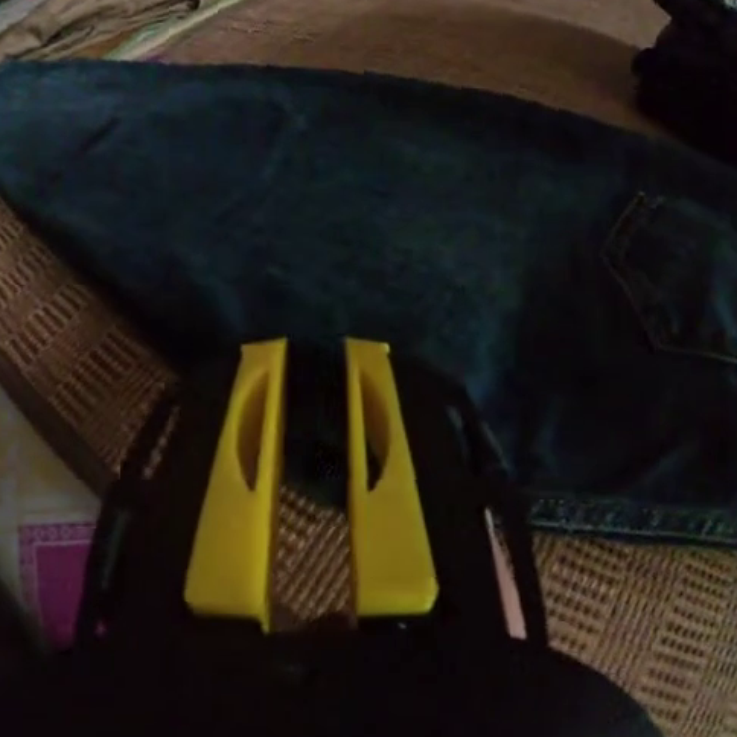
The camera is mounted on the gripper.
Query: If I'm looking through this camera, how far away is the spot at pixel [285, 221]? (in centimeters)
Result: 29.4 cm.
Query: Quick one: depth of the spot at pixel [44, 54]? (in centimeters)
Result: 51.8 cm.
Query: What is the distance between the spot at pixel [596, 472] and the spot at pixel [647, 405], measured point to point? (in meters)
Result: 0.054 m.
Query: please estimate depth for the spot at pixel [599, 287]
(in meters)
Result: 0.267 m.
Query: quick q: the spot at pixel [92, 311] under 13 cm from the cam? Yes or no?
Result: No.
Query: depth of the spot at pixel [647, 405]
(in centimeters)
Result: 23.2 cm.
